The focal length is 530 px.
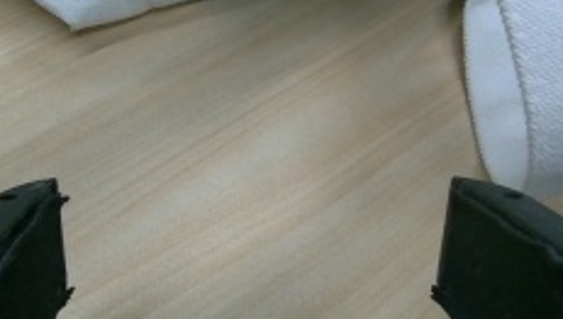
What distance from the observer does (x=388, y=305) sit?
0.468 ft

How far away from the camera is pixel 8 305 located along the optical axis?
2.75 inches

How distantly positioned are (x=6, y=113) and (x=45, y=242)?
0.080m

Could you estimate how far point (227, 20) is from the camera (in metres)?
0.177

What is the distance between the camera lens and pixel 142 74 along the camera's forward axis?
161 mm

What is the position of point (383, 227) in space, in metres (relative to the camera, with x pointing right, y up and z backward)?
(0.028, -0.019, -0.153)

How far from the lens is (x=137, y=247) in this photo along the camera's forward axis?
0.445ft

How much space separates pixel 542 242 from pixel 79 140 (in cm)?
11.9

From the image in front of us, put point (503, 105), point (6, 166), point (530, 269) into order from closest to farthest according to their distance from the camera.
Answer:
point (530, 269), point (6, 166), point (503, 105)

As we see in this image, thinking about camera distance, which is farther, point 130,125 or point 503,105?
point 503,105

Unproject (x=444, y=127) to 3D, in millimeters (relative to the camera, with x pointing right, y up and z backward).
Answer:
(50, 10, -173)

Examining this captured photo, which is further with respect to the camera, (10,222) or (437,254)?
(437,254)

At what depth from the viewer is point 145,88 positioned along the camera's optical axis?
6.23 inches

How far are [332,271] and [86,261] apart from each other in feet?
0.213

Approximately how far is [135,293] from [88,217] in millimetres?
24

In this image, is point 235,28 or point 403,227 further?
point 235,28

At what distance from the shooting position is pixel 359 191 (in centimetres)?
15.7

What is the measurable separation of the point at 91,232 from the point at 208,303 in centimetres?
3.6

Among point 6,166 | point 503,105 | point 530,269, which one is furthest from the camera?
point 503,105

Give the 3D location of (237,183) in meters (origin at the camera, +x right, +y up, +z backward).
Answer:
(-0.013, -0.007, -0.150)

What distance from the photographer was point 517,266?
0.076 metres

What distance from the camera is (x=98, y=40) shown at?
6.43 inches
